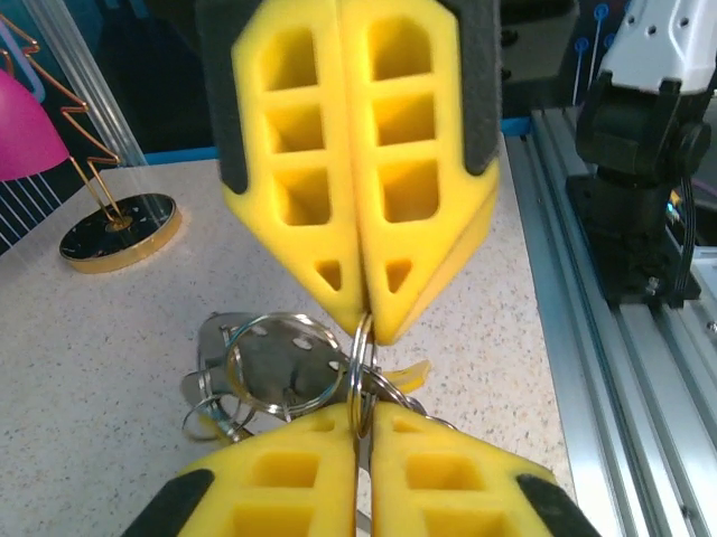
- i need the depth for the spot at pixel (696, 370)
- 30.6 cm
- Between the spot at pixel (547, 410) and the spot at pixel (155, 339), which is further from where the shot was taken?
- the spot at pixel (155, 339)
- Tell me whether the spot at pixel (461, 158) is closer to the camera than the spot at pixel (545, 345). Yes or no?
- yes
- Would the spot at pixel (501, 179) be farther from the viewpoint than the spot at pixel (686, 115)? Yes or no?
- yes
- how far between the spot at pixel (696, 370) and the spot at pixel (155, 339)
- 45.7 cm
